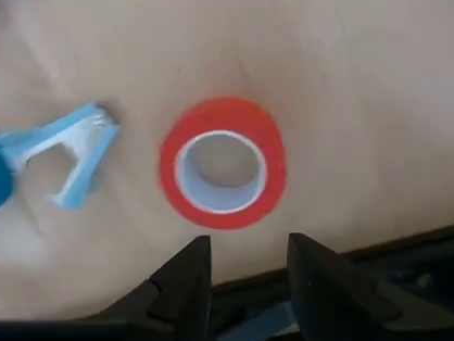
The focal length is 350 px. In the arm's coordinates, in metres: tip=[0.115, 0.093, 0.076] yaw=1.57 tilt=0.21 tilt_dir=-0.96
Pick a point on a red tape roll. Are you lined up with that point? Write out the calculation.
Red tape roll: at (224, 207)
Where the gripper would land: (260, 168)
Gap right in the picture ≈ -0.016 m
Gap up in the picture ≈ -0.022 m
Picture right, in the arm's axes = (cos(yaw), sin(yaw)) = (cos(1.57), sin(1.57)) = (0.001, 1.000)
Picture up, in the arm's axes = (-sin(yaw), cos(yaw)) = (-1.000, 0.001)
Move = gap right × picture right + gap up × picture up = -0.016 × (0.001, 1.000) + (-0.022) × (-1.000, 0.001) = (0.022, -0.016) m
Goal = tip + move = (0.115, 0.093) + (0.022, -0.016) = (0.137, 0.077) m
Length of the move = √(0.022² + (-0.016)²) = 0.027 m
Lined up (within 0.02 m)? 0.027 ≥ 0.02, so no
